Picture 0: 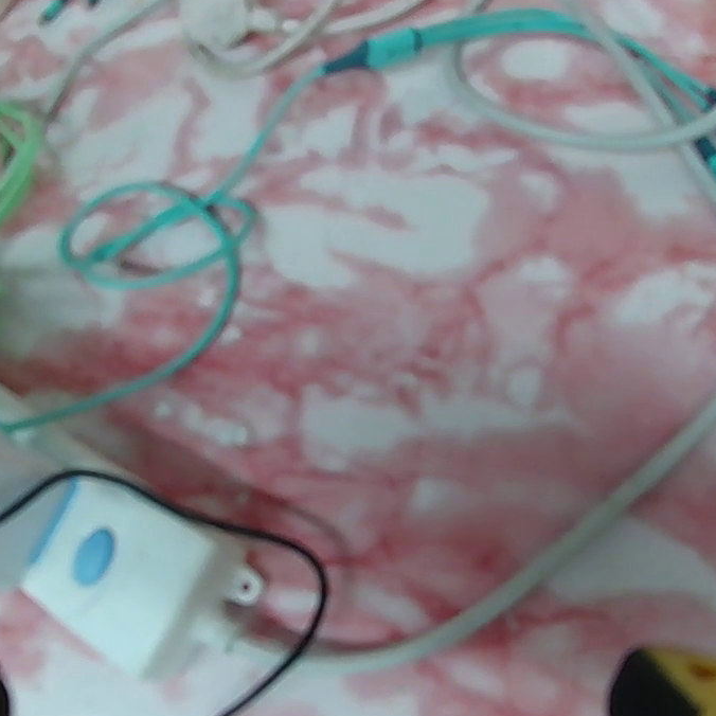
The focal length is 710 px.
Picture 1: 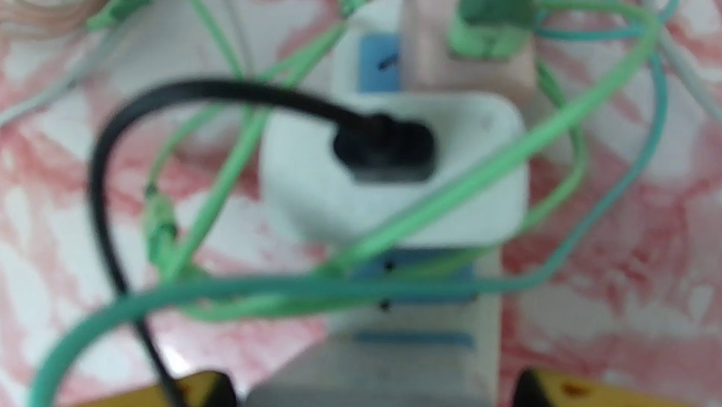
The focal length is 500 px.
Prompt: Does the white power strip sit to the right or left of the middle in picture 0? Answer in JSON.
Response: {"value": "left"}

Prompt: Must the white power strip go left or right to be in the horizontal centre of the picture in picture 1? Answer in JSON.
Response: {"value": "left"}

